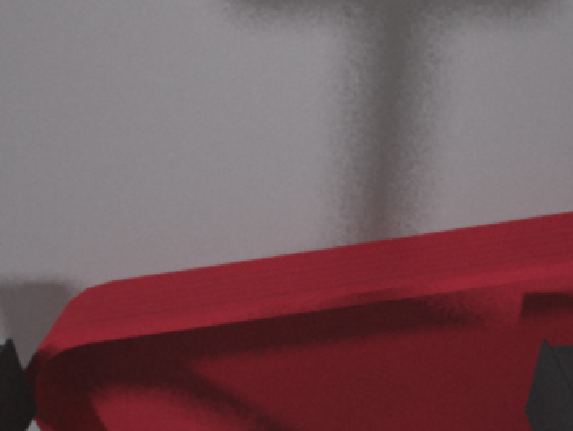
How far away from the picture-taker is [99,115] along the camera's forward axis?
106mm

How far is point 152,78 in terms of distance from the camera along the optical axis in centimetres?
10.1

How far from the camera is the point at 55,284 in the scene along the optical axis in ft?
0.43

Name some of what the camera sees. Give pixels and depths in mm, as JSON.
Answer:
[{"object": "tray", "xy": [454, 379], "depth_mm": 133}]

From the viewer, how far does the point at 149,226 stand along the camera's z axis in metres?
0.12

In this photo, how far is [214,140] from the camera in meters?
0.11

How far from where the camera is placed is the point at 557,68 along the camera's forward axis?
9.3cm

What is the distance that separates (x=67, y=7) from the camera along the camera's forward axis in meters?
0.10
